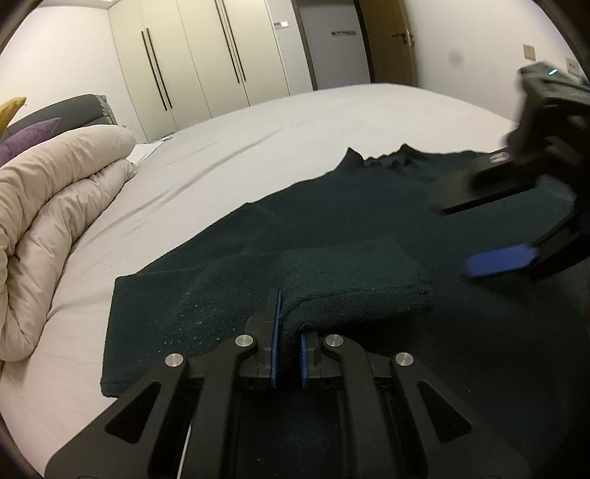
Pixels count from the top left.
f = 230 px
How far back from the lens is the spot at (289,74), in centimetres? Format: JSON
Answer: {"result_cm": 191.7}
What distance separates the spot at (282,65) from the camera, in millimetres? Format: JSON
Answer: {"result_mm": 1783}
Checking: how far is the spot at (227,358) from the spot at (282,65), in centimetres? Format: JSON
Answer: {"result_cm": 248.6}
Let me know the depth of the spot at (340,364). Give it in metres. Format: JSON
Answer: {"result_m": 0.074}
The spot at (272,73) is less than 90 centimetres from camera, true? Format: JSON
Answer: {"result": false}
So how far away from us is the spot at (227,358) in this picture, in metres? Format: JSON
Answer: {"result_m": 0.070}
